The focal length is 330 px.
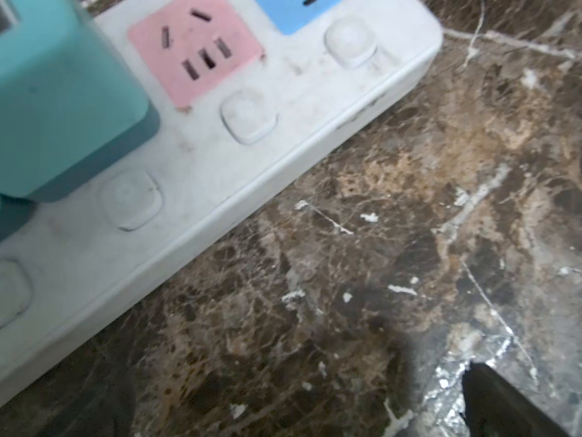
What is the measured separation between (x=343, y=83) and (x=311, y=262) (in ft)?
0.20

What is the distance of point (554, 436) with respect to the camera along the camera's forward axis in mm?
69

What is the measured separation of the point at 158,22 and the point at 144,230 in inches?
2.61

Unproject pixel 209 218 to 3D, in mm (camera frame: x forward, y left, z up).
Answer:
(99, 24, 0)

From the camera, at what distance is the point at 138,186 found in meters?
0.10

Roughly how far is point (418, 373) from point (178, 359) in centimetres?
8.4

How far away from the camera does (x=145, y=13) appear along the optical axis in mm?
110

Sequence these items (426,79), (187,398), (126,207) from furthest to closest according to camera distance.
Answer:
(426,79) → (187,398) → (126,207)

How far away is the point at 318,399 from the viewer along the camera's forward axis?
118 millimetres

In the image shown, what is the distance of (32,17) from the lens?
5.9cm

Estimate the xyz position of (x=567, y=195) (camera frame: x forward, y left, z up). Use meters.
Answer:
(0.131, -0.111, 0.009)

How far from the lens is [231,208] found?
0.10 m

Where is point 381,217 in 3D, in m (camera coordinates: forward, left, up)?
(0.129, -0.035, 0.001)

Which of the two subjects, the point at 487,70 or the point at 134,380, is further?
the point at 487,70

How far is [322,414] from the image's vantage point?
0.386 feet

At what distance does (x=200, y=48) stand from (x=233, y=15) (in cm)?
1.6

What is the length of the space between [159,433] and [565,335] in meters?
0.15

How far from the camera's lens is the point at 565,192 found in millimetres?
132

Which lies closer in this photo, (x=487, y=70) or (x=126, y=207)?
(x=126, y=207)

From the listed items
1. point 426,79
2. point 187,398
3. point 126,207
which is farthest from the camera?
point 426,79

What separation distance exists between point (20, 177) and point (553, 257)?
0.573 feet

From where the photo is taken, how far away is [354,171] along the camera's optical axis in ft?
0.43

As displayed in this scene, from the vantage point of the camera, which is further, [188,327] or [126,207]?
[188,327]
